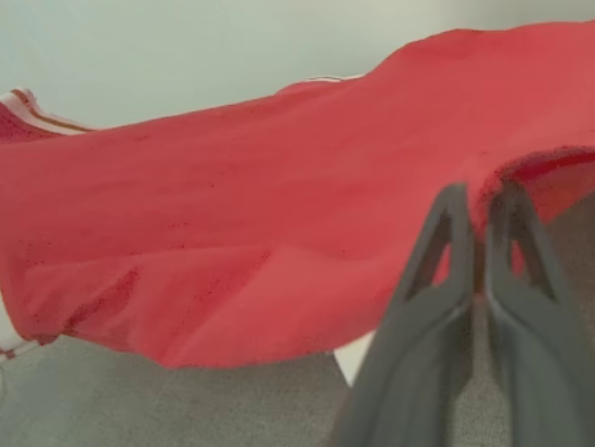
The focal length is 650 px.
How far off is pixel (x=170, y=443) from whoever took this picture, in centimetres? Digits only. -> 30.8
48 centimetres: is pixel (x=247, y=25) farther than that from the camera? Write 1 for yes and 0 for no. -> 1
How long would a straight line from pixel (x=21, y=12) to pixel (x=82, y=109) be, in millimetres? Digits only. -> 140
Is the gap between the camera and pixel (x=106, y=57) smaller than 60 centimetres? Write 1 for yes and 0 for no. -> 0
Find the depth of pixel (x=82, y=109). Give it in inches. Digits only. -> 38.0
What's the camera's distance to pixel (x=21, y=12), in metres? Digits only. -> 0.875
